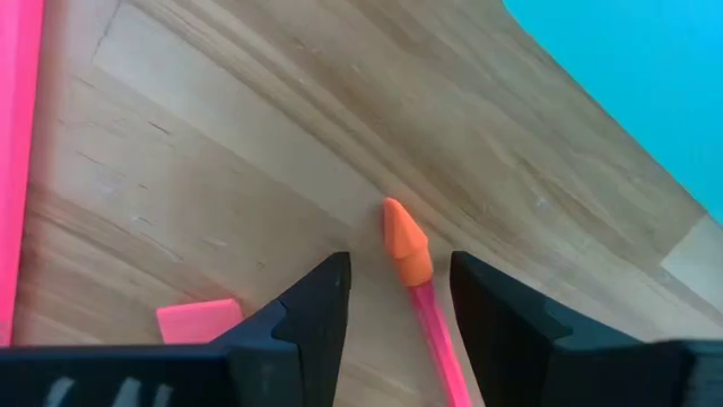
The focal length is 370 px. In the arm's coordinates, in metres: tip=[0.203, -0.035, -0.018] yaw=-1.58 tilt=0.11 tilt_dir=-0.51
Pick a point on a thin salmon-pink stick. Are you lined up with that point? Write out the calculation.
Thin salmon-pink stick: at (24, 77)
Where the gripper would land: (403, 266)
Error right in the picture ~ -0.092 m
Error up in the picture ~ 0.052 m
Picture right, in the arm's axes = (cos(yaw), sin(yaw)) = (cos(-1.58), sin(-1.58)) = (-0.009, -1.000)
Picture up, in the arm's axes = (-sin(yaw), cos(yaw)) = (1.000, -0.009)
Move = error right * picture right + error up * picture up = -0.092 * (-0.009, -1.000) + 0.052 * (1.000, -0.009) = (0.053, 0.092) m
New position = tip + move = (0.203, -0.035) + (0.053, 0.092) = (0.256, 0.057) m
Length of the move = sqrt(0.053**2 + 0.092**2) = 0.106 m
Lined up (within 0.02 m)? 0.106 >= 0.02, so no
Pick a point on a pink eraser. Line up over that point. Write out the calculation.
Pink eraser: at (194, 322)
Where the gripper would land: (403, 266)
Error right in the picture ~ -0.061 m
Error up in the picture ~ -0.016 m
Picture right, in the arm's axes = (cos(yaw), sin(yaw)) = (cos(-1.58), sin(-1.58)) = (-0.009, -1.000)
Picture up, in the arm's axes = (-sin(yaw), cos(yaw)) = (1.000, -0.009)
Move = error right * picture right + error up * picture up = -0.061 * (-0.009, -1.000) + (-0.016) * (1.000, -0.009) = (-0.015, 0.061) m
New position = tip + move = (0.203, -0.035) + (-0.015, 0.061) = (0.188, 0.026) m
Length of the move = sqrt((-0.015)**2 + 0.061**2) = 0.063 m
Lined up already (within 0.02 m)? 0.063 >= 0.02, so no
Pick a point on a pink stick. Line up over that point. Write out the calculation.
Pink stick: at (430, 314)
Where the gripper would land: (403, 266)
Error right in the picture ~ 0.009 m
Error up in the picture ~ -0.016 m
Picture right, in the arm's axes = (cos(yaw), sin(yaw)) = (cos(-1.58), sin(-1.58)) = (-0.009, -1.000)
Picture up, in the arm's axes = (-sin(yaw), cos(yaw)) = (1.000, -0.009)
Move = error right * picture right + error up * picture up = 0.009 * (-0.009, -1.000) + (-0.016) * (1.000, -0.009) = (-0.016, -0.009) m
New position = tip + move = (0.203, -0.035) + (-0.016, -0.009) = (0.187, -0.044) m
Length of the move = sqrt((-0.016)**2 + (-0.009)**2) = 0.018 m
Lined up already (within 0.02 m)? 0.018 < 0.02, so yes
